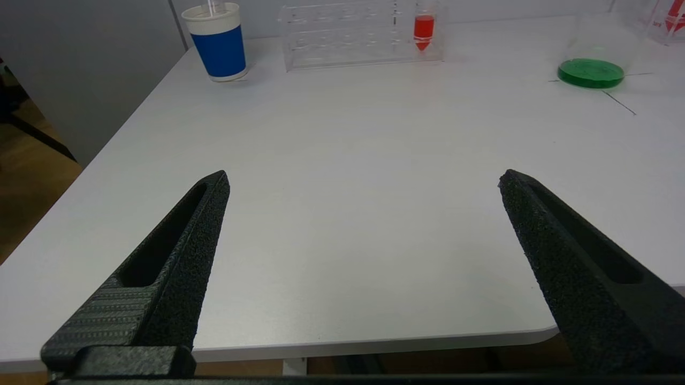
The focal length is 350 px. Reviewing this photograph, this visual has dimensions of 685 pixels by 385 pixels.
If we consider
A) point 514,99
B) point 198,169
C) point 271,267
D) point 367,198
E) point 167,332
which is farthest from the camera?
point 514,99

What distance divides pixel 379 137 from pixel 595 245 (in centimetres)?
30.2

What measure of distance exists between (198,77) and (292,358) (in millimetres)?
466

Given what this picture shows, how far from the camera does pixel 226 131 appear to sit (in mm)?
408

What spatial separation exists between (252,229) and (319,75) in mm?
306

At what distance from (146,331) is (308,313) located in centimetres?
17.1

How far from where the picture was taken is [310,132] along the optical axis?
1.296 feet

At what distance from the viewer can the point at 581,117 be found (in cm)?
38.2

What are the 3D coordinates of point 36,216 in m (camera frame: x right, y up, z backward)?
(-1.344, -0.119, -1.516)

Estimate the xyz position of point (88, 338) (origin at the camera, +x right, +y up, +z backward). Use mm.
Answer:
(-46, -27, -63)

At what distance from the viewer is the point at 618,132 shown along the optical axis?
357 millimetres

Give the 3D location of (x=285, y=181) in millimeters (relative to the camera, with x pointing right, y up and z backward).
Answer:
(-51, 8, -331)

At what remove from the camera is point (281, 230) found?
11.23 inches

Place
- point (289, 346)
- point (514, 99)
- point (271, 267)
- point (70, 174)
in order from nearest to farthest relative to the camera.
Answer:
point (289, 346), point (271, 267), point (514, 99), point (70, 174)

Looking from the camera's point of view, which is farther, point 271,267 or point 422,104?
point 422,104

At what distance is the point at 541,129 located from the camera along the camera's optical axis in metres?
0.371

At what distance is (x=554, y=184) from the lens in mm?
305

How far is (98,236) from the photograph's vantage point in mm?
295

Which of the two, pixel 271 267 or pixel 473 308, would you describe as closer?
pixel 473 308

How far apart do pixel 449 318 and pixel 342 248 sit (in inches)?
3.57

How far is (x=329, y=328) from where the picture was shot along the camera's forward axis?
219 mm

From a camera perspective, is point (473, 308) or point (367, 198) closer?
point (473, 308)

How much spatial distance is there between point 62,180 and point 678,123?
2.165 m
